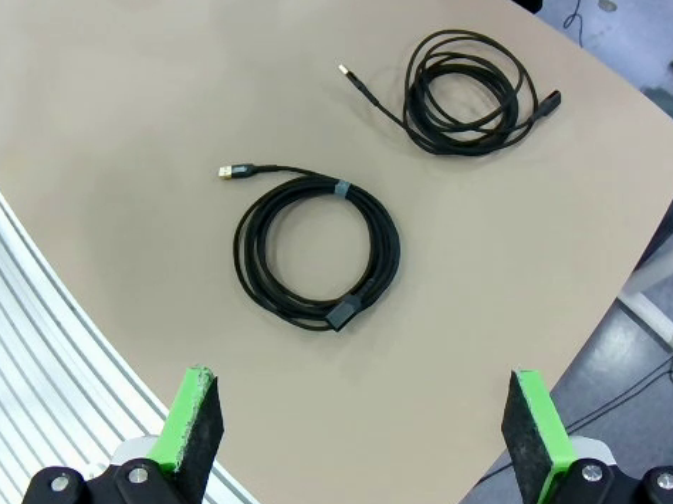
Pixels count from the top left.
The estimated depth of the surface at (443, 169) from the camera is 0.495 m.
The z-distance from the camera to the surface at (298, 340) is 0.450 m.
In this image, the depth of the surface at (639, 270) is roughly 1.114 m.
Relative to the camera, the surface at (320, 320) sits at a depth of 0.452 m.
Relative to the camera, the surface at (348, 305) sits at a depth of 0.427 m.
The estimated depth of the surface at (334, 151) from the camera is 0.506 m.
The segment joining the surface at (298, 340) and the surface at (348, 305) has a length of 0.060 m.
